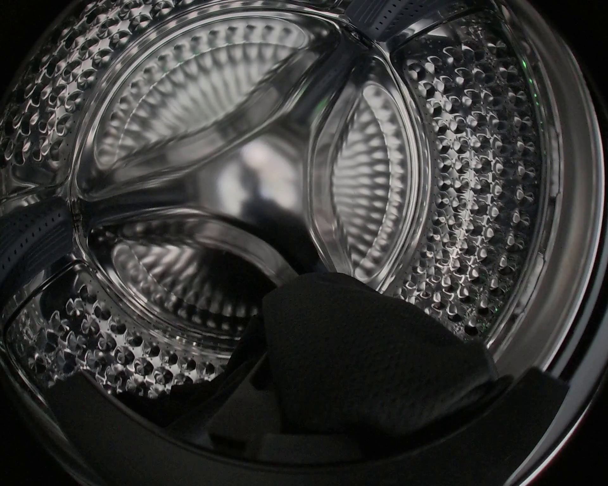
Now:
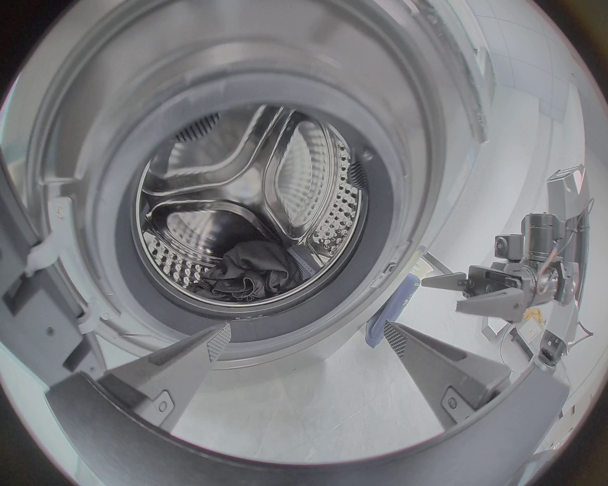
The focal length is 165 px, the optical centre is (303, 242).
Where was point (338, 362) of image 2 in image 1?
out of view
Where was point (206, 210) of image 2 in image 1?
[181, 245]
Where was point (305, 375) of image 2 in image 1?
out of view
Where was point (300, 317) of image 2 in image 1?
out of view
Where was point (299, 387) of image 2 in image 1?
out of view
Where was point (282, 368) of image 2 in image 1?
out of view
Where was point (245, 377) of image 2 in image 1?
out of view
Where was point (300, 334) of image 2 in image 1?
out of view
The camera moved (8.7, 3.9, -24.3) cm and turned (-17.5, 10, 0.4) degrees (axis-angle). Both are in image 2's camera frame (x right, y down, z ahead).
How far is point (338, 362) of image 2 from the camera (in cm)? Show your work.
Match in image 1: out of view, so can't triangulate
Estimated depth ≈ 52.8 cm
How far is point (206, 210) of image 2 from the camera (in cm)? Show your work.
Match in image 1: (181, 245)
Lens distortion: too large to triangulate
Estimated depth ≈ 35.3 cm
